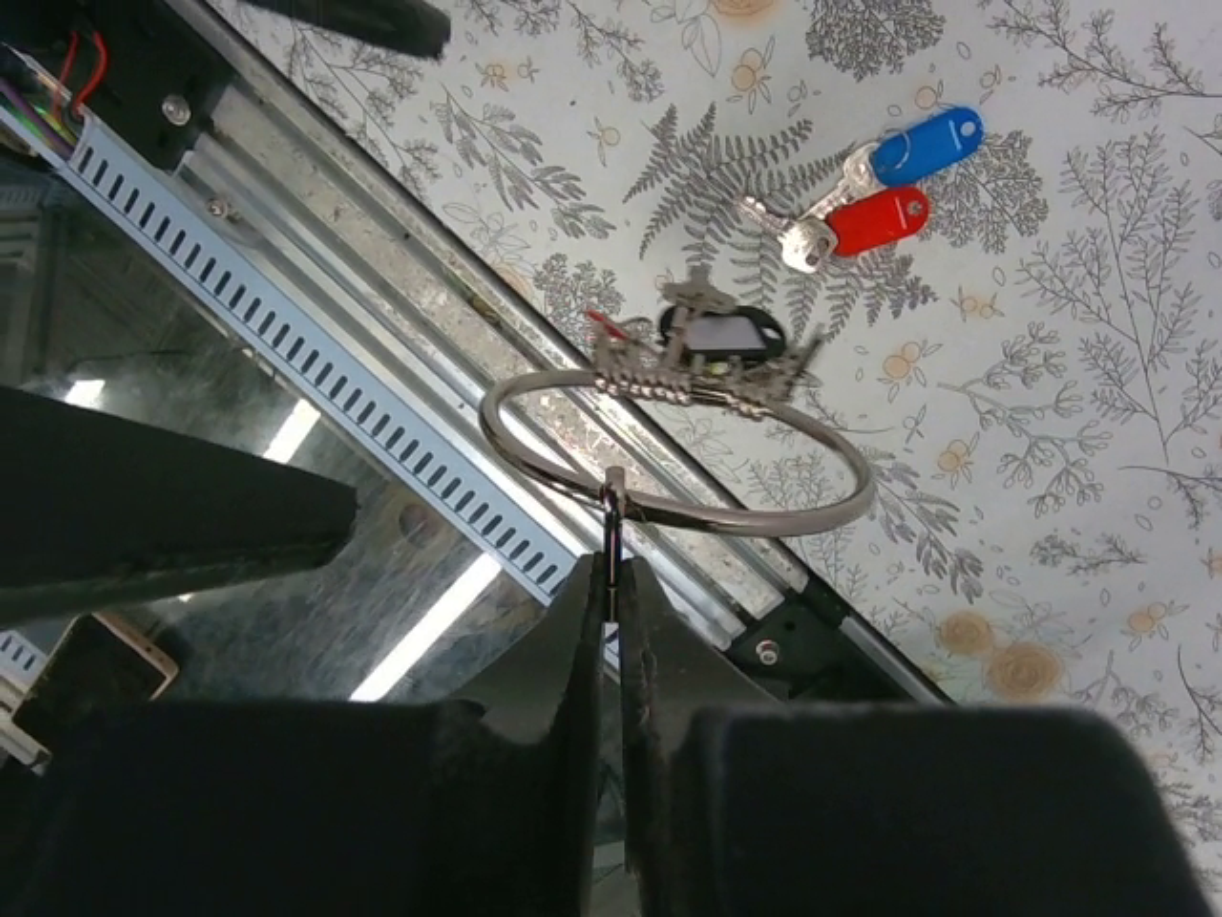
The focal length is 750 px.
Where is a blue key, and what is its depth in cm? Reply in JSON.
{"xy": [948, 138], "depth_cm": 32.7}
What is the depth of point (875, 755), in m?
0.033
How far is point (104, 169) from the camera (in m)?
0.417
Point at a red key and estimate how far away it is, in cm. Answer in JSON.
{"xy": [892, 214], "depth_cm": 33.7}
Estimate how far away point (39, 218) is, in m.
0.441
